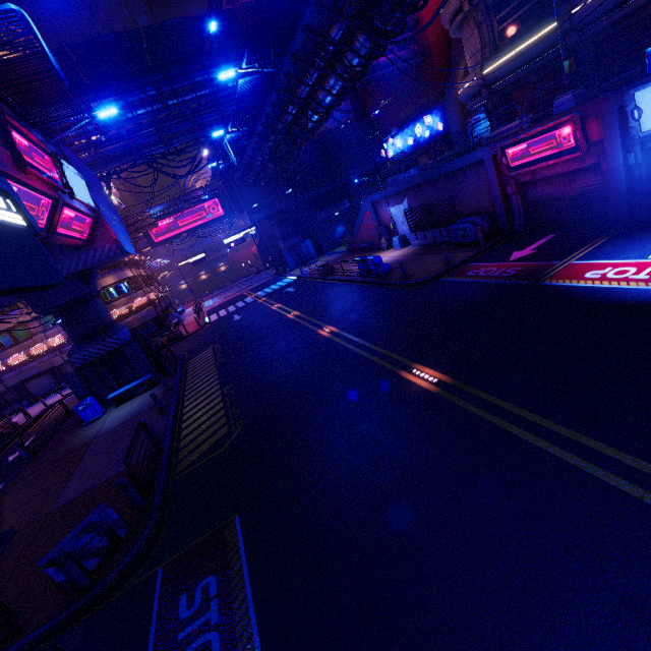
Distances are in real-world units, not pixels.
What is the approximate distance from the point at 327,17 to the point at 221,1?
69174mm

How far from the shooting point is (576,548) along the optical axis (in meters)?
4.31

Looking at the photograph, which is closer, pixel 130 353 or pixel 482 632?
pixel 482 632

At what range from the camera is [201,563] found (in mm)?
6566

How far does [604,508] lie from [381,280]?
16.1m

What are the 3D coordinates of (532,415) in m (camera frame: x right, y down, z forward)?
(4.15, 1.81, 6.53)

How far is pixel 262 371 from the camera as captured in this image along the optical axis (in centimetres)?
1468

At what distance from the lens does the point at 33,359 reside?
30359 mm

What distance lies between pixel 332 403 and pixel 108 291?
31.5 metres

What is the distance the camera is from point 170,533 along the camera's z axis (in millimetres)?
7703

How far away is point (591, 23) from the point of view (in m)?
15.1

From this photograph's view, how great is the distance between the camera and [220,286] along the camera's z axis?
2763 inches

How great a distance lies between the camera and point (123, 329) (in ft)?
68.5

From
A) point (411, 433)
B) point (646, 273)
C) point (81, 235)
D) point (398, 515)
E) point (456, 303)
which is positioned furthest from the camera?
point (81, 235)

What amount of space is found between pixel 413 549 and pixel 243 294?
39352 mm

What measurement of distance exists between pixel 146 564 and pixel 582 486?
28.2 ft

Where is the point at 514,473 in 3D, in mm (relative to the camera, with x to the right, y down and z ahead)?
(3243, 2543, 5594)

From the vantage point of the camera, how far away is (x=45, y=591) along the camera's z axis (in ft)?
24.2

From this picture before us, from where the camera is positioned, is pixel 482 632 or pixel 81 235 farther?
pixel 81 235

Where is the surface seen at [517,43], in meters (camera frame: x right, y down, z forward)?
(10.43, -15.35, 17.70)

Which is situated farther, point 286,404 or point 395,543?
point 286,404

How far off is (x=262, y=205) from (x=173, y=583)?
126 feet

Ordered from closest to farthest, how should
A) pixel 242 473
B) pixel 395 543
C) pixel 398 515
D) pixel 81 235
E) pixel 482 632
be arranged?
pixel 482 632, pixel 395 543, pixel 398 515, pixel 242 473, pixel 81 235
